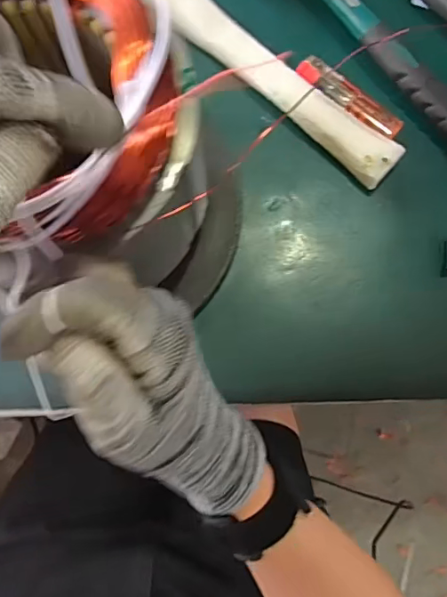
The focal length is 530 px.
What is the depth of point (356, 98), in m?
0.38
